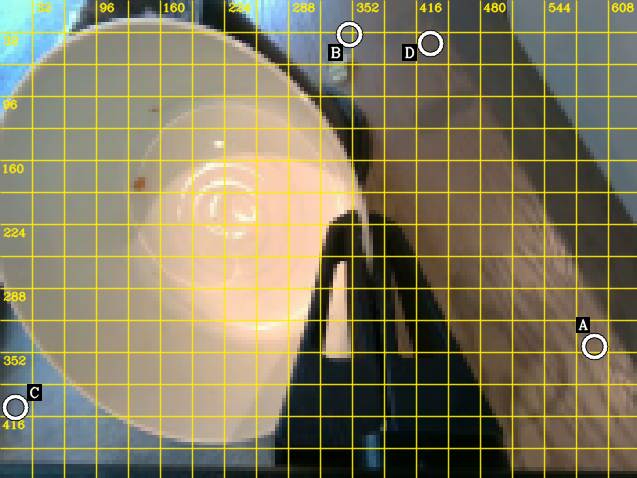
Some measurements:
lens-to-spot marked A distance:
0.423 m
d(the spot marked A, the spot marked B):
0.545 m
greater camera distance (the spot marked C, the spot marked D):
the spot marked C
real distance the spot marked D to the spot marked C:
0.997 m
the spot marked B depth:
0.667 m
